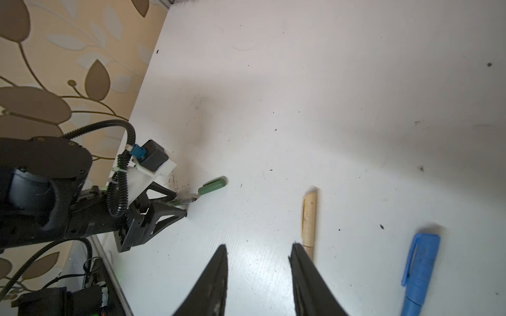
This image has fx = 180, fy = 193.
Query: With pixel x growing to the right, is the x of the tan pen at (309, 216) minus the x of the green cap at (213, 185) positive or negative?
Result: positive
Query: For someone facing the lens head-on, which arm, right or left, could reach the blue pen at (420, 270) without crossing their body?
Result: left
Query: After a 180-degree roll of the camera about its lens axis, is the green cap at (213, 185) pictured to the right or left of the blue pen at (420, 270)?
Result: right
